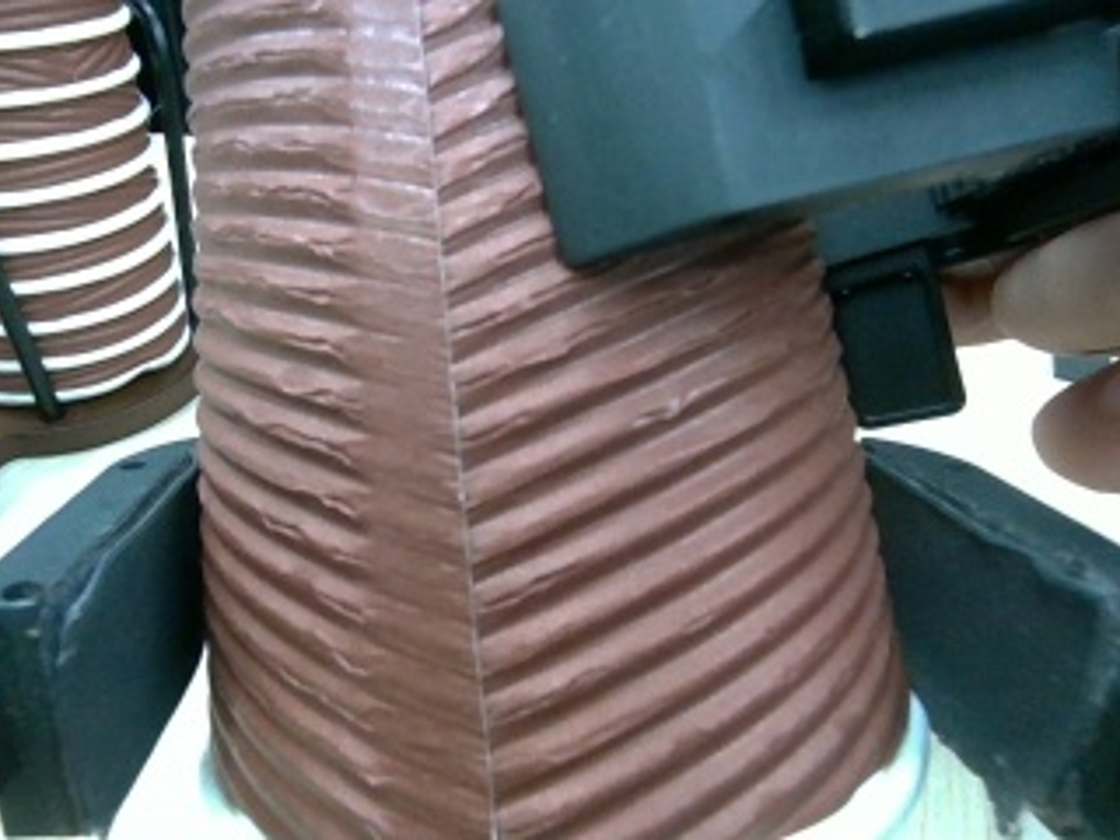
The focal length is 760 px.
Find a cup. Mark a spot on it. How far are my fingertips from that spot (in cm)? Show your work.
Where the fingertips would meet: pixel (533, 471), depth ≈ 11.4 cm
Cup: pixel (516, 456), depth ≈ 5.6 cm
Forward = object depth − fingertip depth = 5.6 − 11.4 = -5.8 cm
Right of the fingertips ≈ -0.6 cm
Down from the fingertips ≈ -0.5 cm
Distance = √(forward² + right² + down²) = √((-5.8)² + (-0.6)² + (-0.5)²) = 5.9 cm
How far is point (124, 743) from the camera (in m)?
0.071
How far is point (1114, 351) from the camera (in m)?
0.108
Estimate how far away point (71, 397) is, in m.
0.258
